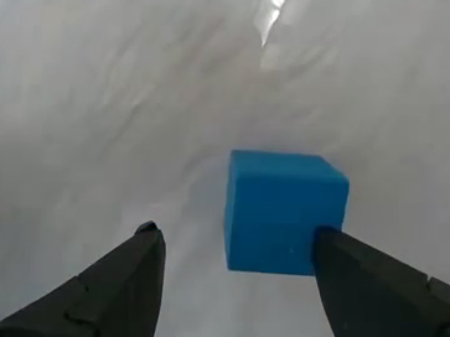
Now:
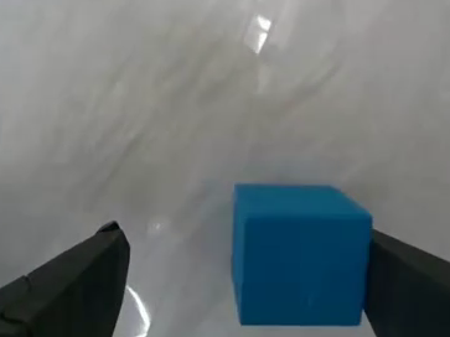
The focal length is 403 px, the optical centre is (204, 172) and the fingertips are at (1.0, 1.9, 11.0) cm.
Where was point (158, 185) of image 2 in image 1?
[159, 149]
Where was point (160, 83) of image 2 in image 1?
[166, 55]
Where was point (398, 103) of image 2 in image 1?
[386, 83]
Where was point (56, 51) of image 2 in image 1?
[72, 22]
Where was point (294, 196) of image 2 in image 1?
[282, 160]
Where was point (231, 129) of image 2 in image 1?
[230, 100]
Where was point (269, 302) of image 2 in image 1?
[255, 252]
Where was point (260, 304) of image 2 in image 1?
[247, 253]
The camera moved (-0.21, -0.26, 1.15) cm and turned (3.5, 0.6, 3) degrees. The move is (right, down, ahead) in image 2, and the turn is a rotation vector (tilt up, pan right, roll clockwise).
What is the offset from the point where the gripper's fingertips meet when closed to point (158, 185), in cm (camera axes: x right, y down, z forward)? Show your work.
Same point in image 1: (159, 149)
Lens distortion: small
Corrected for the turn = (159, 149) rotated by (-3.5, -0.6, -3) degrees = (154, 176)
Disparity in y = 176 - 185 = -9 px, too small to triangulate
Depth by eye ≈ 11.7 cm
Right of the camera = (x - centre x) × depth / focal length = (158 - 204) × 11.7 / 403 = -1.3 cm
Down from the camera = (y - centre y) × depth / focal length = (185 - 172) × 11.7 / 403 = 0.4 cm
Offset = (right, down, depth) - fingertips = (-1.3, 0.4, 11.7) - (1.0, 1.9, 11.0) = (-2.3, -1.5, 0.7) cm
Between the fingers? maybe
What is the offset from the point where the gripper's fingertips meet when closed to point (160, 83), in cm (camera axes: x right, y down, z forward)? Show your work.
Same point in image 1: (166, 55)
Lens distortion: small
Corrected for the turn = (166, 55) rotated by (-3.5, -0.6, -3) degrees = (157, 83)
Disparity in x = 157 - 160 = -3 px, too small to triangulate
Depth by eye ≈ 11.1 cm
Right of the camera = (x - centre x) × depth / focal length = (160 - 204) × 11.1 / 403 = -1.2 cm
Down from the camera = (y - centre y) × depth / focal length = (83 - 172) × 11.1 / 403 = -2.5 cm
Offset = (right, down, depth) - fingertips = (-1.2, -2.5, 11.1) - (1.0, 1.9, 11.0) = (-2.2, -4.4, 0.1) cm
Between the fingers? no
